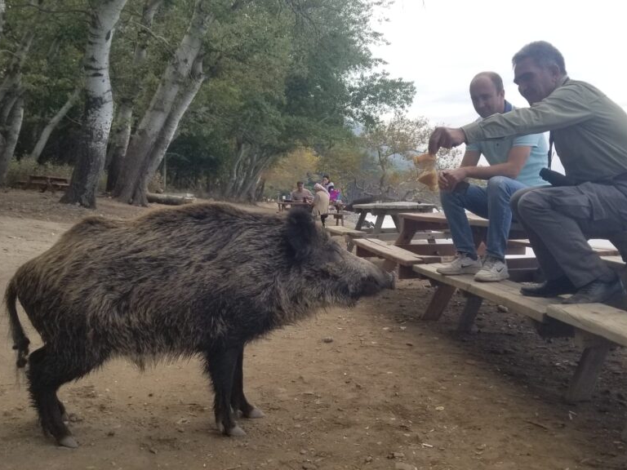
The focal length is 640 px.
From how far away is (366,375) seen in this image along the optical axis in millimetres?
3999

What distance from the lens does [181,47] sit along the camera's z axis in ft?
48.3

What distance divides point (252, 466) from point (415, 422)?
91 cm

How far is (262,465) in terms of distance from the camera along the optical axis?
2.78 m

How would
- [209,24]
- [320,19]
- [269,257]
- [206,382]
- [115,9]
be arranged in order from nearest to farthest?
[269,257] < [206,382] < [115,9] < [209,24] < [320,19]

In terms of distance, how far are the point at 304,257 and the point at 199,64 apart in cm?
1322

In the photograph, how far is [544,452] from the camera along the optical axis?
2.86m

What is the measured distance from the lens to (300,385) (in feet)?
12.6

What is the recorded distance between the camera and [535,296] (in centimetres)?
373

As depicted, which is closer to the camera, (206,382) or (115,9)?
(206,382)

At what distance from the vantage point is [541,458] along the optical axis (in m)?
2.80

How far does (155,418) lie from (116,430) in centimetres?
22

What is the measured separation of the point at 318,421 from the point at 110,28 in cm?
1024

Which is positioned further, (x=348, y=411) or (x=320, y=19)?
(x=320, y=19)

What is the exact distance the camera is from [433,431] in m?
3.12

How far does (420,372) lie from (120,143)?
52.1 feet

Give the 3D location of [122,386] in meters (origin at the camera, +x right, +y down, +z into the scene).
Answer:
(-1.10, 0.87, 3.74)

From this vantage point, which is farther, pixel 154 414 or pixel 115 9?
pixel 115 9

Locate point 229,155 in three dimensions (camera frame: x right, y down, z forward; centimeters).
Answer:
(-440, -419, 3397)

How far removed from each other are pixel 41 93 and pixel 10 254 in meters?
15.7

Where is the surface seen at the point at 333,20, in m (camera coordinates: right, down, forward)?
(0.76, -8.05, 24.10)

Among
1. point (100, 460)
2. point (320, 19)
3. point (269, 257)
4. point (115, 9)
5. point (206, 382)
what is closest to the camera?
point (100, 460)

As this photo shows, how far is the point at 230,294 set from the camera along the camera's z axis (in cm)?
306
